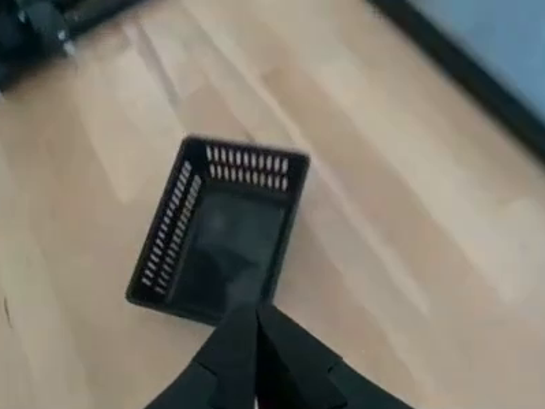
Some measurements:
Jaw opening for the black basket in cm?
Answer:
11.8 centimetres
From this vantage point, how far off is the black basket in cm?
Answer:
40.1 centimetres
